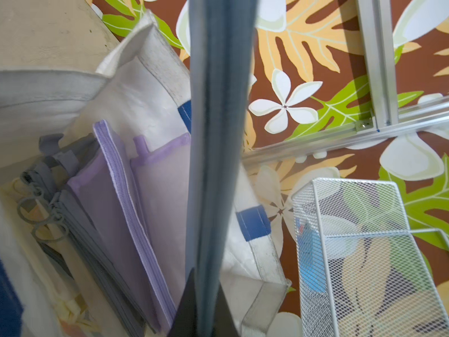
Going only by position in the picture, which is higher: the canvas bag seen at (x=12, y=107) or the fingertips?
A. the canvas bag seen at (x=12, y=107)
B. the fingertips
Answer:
A. the canvas bag seen at (x=12, y=107)
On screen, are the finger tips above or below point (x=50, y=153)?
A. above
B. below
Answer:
B. below
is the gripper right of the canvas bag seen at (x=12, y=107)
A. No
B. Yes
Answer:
B. Yes
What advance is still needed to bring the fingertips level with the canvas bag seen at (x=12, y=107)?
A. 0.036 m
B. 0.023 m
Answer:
A. 0.036 m
